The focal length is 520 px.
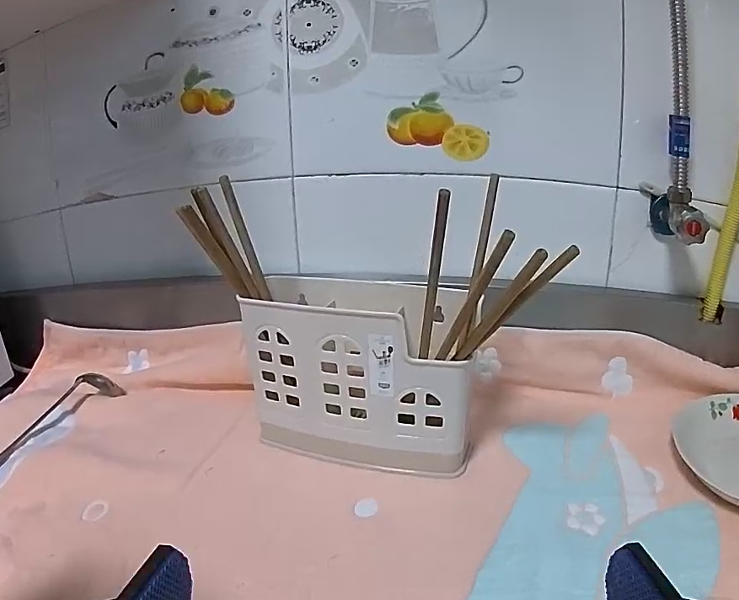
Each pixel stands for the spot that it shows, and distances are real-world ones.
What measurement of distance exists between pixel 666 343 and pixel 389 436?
1.037ft

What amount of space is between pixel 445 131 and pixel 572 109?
12.8 centimetres

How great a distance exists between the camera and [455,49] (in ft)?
1.522

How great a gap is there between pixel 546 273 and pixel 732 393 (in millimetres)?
324

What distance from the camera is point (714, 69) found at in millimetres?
407

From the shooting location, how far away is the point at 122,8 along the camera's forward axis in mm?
493

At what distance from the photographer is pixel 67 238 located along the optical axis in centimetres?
61.0

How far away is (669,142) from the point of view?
42.9 centimetres

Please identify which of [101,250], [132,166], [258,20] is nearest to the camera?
[258,20]

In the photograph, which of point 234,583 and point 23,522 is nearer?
point 234,583

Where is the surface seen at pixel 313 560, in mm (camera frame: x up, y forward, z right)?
(-180, 327, -41)

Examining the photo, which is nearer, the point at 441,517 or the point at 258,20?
the point at 441,517

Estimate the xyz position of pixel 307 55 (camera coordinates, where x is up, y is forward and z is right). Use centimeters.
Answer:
(25.5, 49.0, -6.5)

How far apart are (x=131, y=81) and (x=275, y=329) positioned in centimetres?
36.8

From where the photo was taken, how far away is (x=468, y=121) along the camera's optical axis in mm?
487

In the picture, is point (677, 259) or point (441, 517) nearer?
point (441, 517)

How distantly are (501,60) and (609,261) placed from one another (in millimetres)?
234

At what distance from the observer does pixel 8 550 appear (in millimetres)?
319

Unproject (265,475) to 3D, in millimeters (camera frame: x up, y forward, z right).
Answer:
(-148, 421, -91)

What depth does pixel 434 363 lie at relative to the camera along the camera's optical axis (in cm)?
37.9

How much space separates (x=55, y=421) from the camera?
49.5 centimetres

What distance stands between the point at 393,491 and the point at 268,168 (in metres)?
0.352

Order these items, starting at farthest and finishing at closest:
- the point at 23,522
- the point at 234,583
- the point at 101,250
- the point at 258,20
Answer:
1. the point at 101,250
2. the point at 258,20
3. the point at 23,522
4. the point at 234,583
